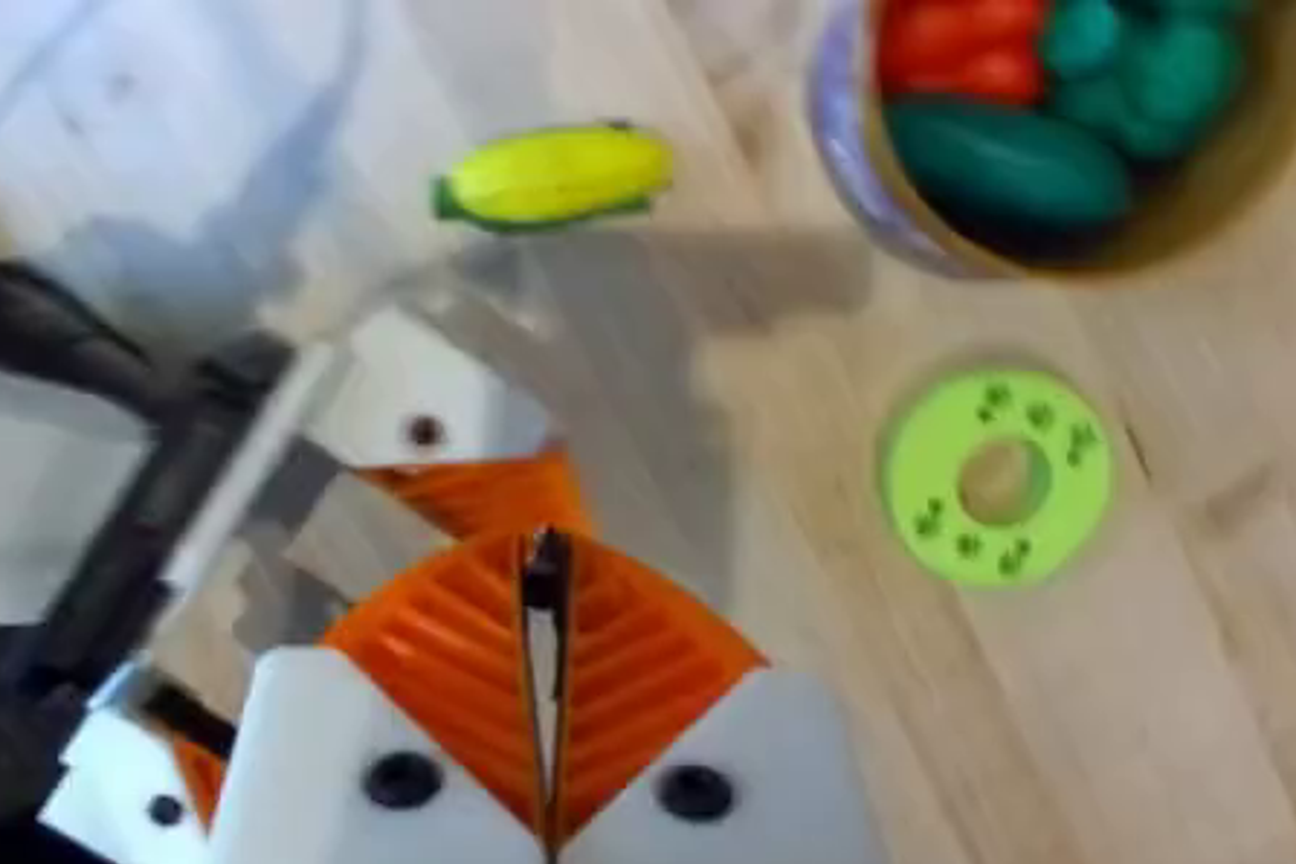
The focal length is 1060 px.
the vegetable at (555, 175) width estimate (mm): 35
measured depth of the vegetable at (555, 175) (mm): 389
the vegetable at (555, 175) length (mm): 89
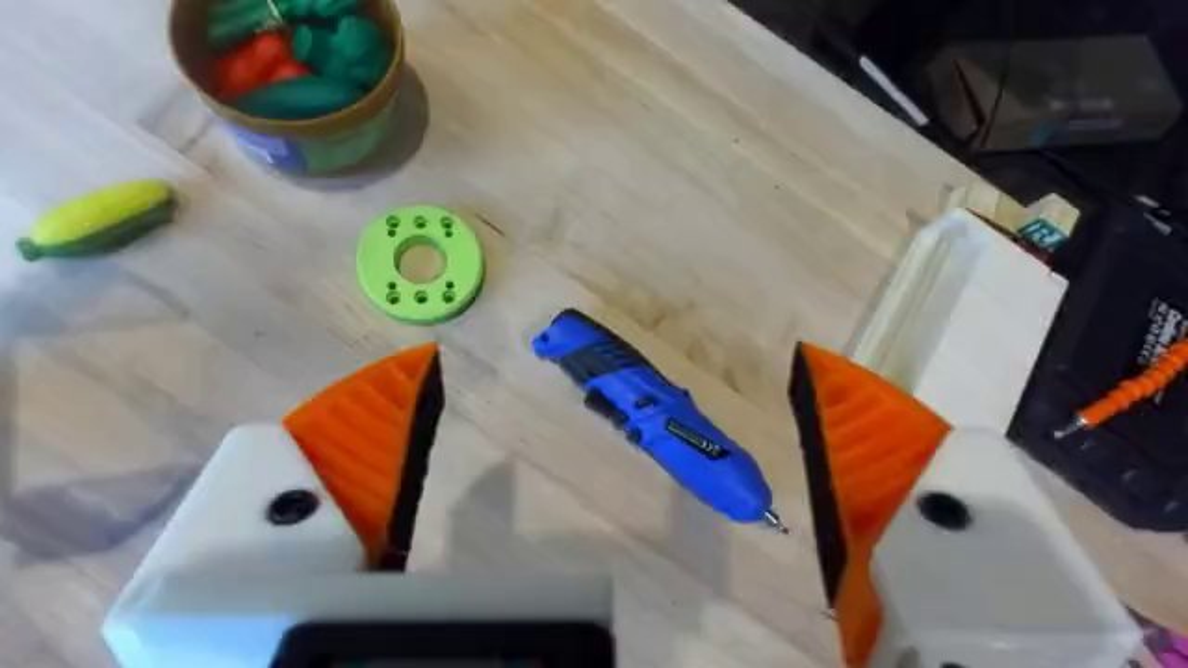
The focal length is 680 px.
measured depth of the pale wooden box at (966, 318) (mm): 531
